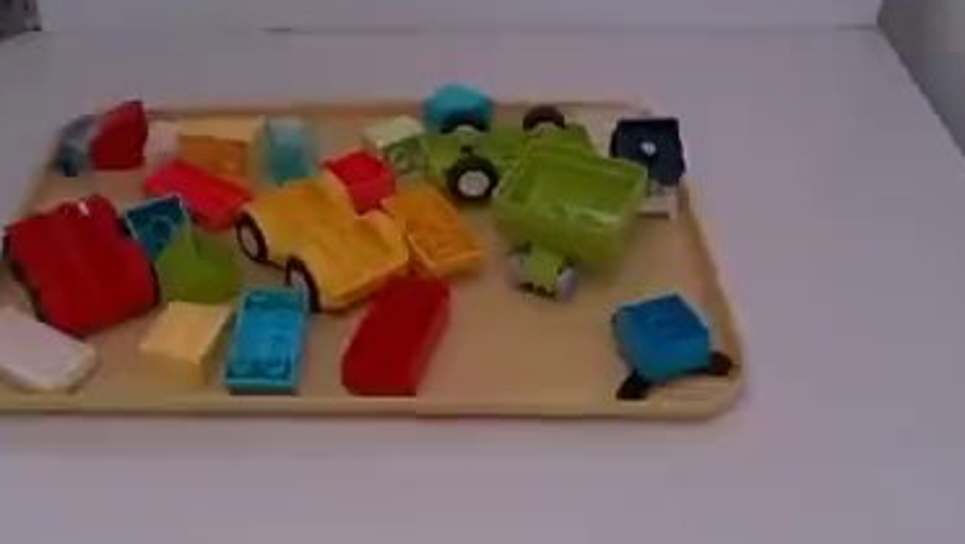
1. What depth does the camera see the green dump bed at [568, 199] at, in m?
roughly 0.524 m
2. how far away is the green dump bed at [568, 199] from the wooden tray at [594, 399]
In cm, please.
roughly 11.4 cm
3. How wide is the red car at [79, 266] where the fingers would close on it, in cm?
roughly 6.0 cm
